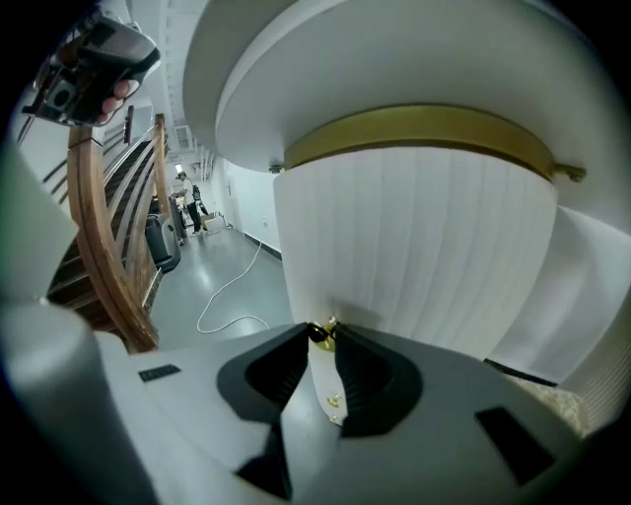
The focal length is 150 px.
(1) Give the pixel coordinates of a gold knob.
Solution: 318,335
(2) camera to the point at 239,275 longer than camera to the point at 205,180?
Solution: no
(3) I need to know: is the point at 259,181 nearer the camera than the point at 276,277 is?
Solution: no
